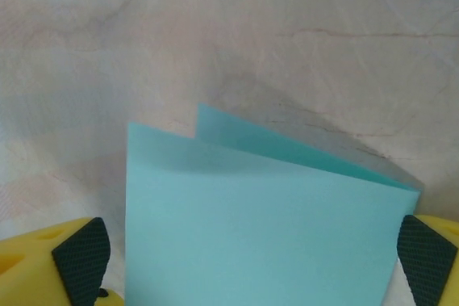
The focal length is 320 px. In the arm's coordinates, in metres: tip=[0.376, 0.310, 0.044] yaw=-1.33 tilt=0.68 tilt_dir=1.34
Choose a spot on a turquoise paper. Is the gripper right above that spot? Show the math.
Turquoise paper: at (231, 227)
Going straight down, the gripper lands at: (295, 200)
Gap right in the picture ~ -0.030 m
Gap up in the picture ~ -0.020 m
Picture right, in the arm's axes = (cos(yaw), sin(yaw)) = (cos(-1.33), sin(-1.33)) = (0.238, -0.971)
Picture up, in the arm's axes = (-sin(yaw), cos(yaw)) = (0.971, 0.238)
Move = gap right * picture right + gap up * picture up = -0.030 * (0.238, -0.971) + (-0.020) * (0.971, 0.238) = (-0.027, 0.024) m
Goal = tip + move = (0.376, 0.310) + (-0.027, 0.024) = (0.349, 0.334) m
Length of the move = sqrt((-0.027)**2 + 0.024**2) = 0.036 m
Lined up (within 0.02 m)? 0.036 >= 0.02, so no
